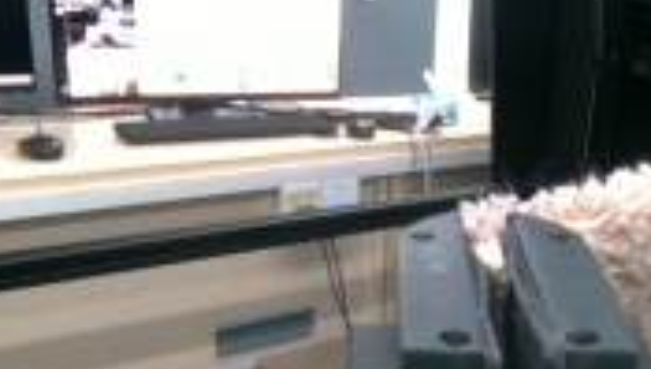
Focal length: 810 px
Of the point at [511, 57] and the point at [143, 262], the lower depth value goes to the point at [143, 262].
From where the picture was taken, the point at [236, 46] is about 1.75 metres away.
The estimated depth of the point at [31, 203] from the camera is 1.26 metres.
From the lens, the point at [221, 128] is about 1.64 metres away.
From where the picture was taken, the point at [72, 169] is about 1.33 metres away.
